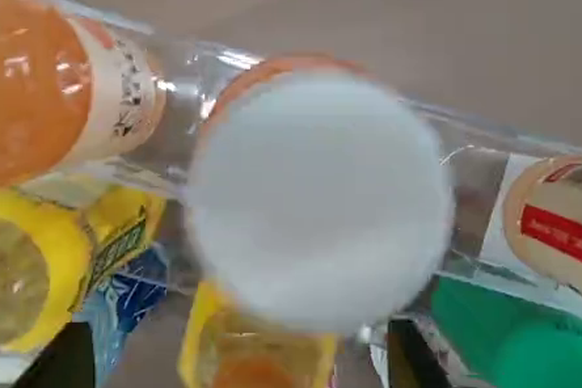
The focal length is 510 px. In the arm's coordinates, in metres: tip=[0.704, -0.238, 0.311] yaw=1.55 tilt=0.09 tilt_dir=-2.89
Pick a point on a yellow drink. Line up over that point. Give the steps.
Yellow drink: at (247, 374)
Going straight down, the gripper lands at: (272, 196)
Offset right in the picture ≈ -0.001 m
Offset up in the picture ≈ -0.021 m
Picture right, in the arm's axes = (cos(yaw), sin(yaw)) = (cos(1.55), sin(1.55)) = (0.021, 1.000)
Picture up, in the arm's axes = (-sin(yaw), cos(yaw)) = (-1.000, 0.021)
Move = offset right · picture right + offset up · picture up = -0.001 · (0.021, 1.000) + (-0.021) · (-1.000, 0.021) = (0.021, -0.001) m
New position = tip + move = (0.704, -0.238) + (0.021, -0.001) = (0.725, -0.239) m
Length of the move = √(0.021² + (-0.001)²) = 0.021 m
Lined up already (within 0.02 m)? 0.021 ≥ 0.02, so no
